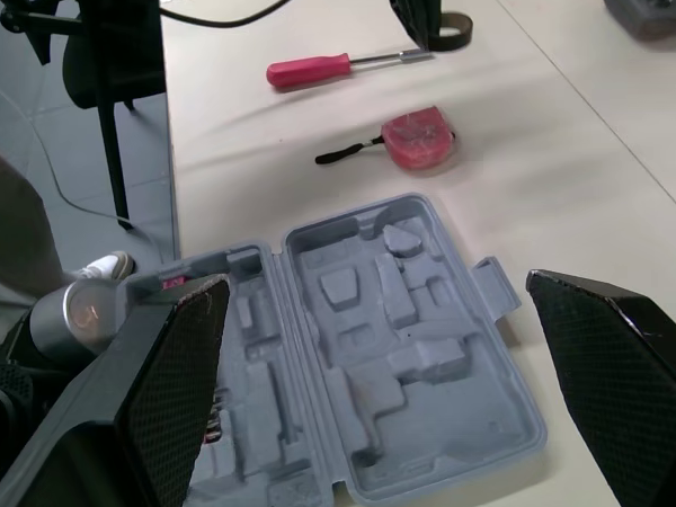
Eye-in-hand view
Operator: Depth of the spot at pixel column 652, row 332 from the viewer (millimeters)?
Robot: 66 mm.
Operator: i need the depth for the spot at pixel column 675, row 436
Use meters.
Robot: 0.059 m.
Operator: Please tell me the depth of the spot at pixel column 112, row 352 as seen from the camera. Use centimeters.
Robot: 6.5 cm.
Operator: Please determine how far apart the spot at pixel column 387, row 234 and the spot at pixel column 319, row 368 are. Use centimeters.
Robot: 11.7 cm.
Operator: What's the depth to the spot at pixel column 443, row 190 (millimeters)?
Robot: 370 mm.
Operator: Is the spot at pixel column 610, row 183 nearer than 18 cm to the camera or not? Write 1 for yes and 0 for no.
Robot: 0
